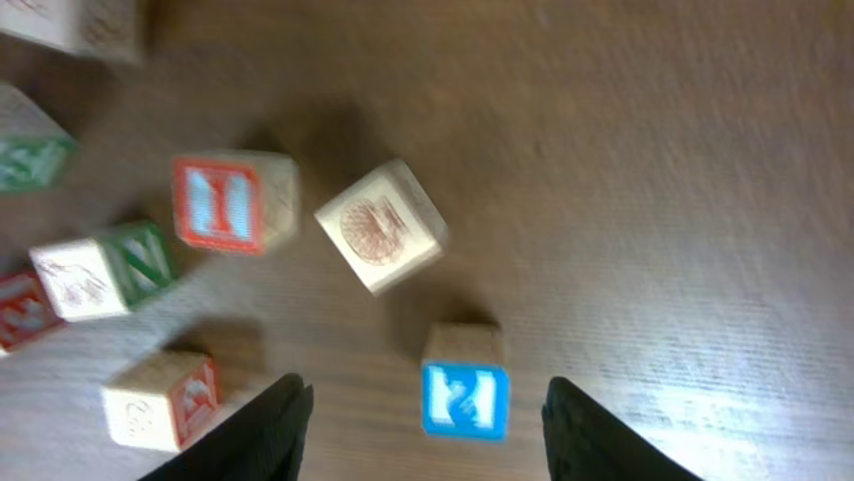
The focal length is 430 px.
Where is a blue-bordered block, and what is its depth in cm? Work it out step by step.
Pixel: (463, 388)
Endpoints: (422, 401), (509, 401)
Size in the image = 509 - 422 = 87 px
True size ~ 3.0 cm
Distance from the camera = focal length * true size / size in the image = 430 * 3.0 / 87 = 14.8 cm
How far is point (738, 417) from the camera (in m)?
0.17
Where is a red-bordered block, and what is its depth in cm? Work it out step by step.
Pixel: (218, 187)
Endpoints: (218, 162), (218, 249)
Size in the image = 249 - 162 = 87 px
True size ~ 3.0 cm
Distance from the camera = focal length * true size / size in the image = 430 * 3.0 / 87 = 14.8 cm
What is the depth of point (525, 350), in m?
0.17
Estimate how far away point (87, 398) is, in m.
0.22
